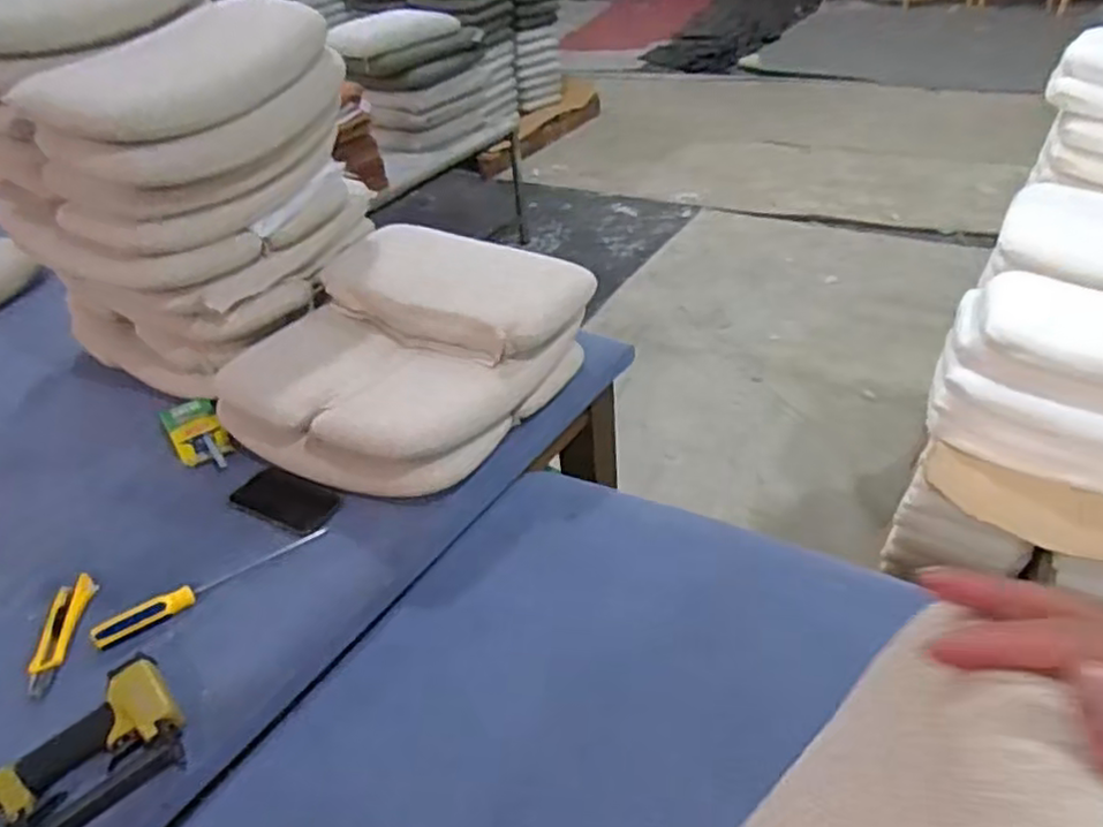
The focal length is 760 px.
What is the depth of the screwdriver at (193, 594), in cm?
95.5
